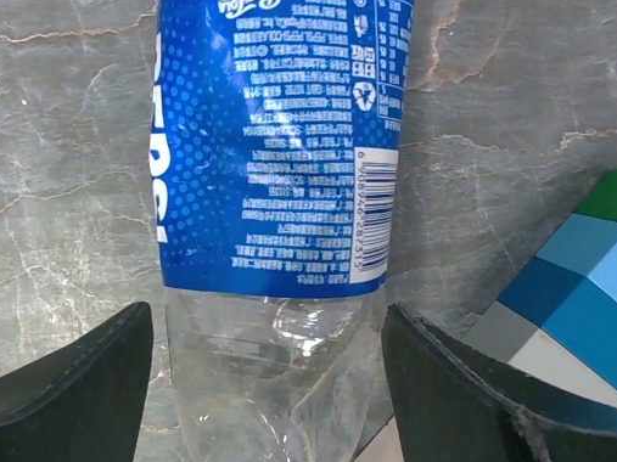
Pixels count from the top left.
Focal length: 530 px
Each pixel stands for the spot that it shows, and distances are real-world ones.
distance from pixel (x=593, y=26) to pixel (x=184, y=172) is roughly 14 centimetres
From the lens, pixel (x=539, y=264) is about 18 centimetres away.
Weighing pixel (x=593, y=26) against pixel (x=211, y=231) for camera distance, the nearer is pixel (x=211, y=231).
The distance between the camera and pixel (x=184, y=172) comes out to 13 centimetres.
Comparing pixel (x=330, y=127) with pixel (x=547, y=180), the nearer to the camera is pixel (x=330, y=127).
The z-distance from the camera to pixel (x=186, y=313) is 14 centimetres.
